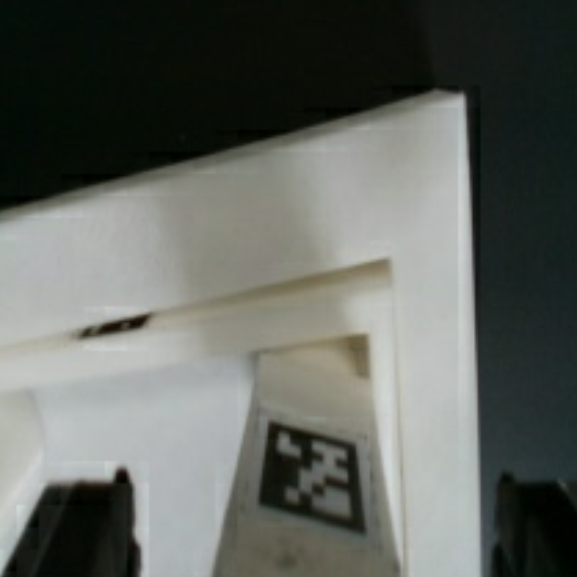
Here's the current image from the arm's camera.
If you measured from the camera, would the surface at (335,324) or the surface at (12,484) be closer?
In the comparison between the surface at (335,324) and the surface at (12,484), the closer to the camera is the surface at (335,324).
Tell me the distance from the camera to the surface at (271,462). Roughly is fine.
The camera's distance to the surface at (271,462) comes out to 92 mm.
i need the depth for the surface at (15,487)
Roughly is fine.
In this image, the depth of the surface at (15,487) is roughly 146 mm.
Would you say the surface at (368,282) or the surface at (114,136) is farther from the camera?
Given the surface at (368,282) and the surface at (114,136), the farther one from the lens is the surface at (114,136).
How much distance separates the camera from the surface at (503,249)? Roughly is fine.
The camera's distance to the surface at (503,249) comes out to 141 mm.
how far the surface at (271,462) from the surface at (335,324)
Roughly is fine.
Taking depth into account, the surface at (271,462) and the surface at (335,324) are 36 mm apart.
